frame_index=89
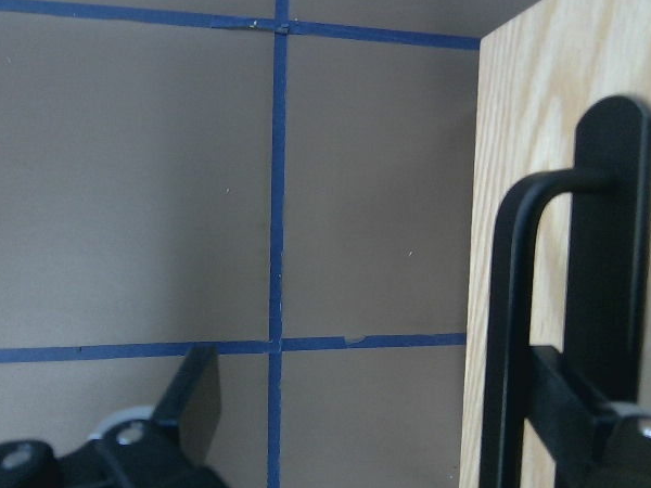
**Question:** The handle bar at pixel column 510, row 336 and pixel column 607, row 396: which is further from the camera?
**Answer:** pixel column 607, row 396

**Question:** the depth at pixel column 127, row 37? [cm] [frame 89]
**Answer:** 35

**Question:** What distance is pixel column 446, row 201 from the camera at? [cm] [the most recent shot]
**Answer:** 40

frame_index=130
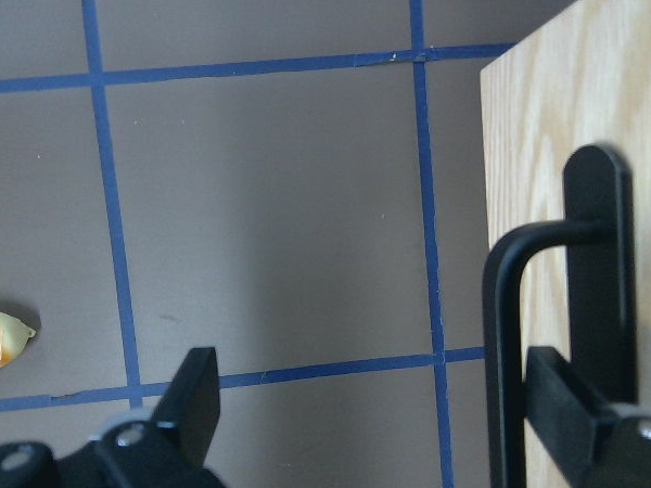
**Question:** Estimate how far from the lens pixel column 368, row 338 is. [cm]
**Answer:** 40

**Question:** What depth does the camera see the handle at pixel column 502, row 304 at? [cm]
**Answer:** 14

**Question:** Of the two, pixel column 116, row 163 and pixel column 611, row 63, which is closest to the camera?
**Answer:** pixel column 611, row 63

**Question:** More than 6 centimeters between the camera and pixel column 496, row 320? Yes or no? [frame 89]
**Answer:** Yes

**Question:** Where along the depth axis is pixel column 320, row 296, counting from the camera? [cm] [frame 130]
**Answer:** 40

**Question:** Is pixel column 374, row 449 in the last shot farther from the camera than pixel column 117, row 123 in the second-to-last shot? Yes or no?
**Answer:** Yes

